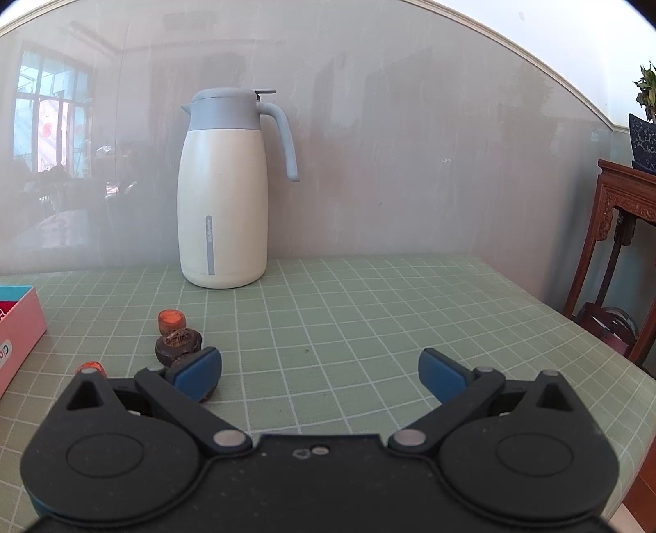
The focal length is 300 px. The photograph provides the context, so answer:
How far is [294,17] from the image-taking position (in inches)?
14.36

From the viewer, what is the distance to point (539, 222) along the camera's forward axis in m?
0.68

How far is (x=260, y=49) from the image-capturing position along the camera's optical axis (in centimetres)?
37.9

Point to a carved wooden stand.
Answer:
(623, 230)

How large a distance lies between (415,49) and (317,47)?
7.49 inches

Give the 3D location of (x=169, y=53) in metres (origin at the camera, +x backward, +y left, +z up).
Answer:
(-0.341, 0.243, 0.358)

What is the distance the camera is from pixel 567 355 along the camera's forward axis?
0.913ft

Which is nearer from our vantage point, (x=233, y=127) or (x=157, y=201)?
(x=233, y=127)

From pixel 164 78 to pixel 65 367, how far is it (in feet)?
1.41

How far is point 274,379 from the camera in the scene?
0.25m

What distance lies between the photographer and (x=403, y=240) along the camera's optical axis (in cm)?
57.9

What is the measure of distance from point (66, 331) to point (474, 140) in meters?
0.76

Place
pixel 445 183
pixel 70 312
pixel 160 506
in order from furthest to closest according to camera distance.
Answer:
pixel 445 183 > pixel 70 312 > pixel 160 506

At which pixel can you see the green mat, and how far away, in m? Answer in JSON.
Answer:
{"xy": [369, 312], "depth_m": 0.369}

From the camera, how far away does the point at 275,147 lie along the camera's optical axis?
44.9 cm

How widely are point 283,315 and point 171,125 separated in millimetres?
345

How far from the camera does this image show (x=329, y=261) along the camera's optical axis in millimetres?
505

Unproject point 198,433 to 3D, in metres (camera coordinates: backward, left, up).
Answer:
(-0.056, 0.027, -0.033)

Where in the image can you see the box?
(19, 324)

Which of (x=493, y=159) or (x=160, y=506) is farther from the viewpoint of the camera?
(x=493, y=159)
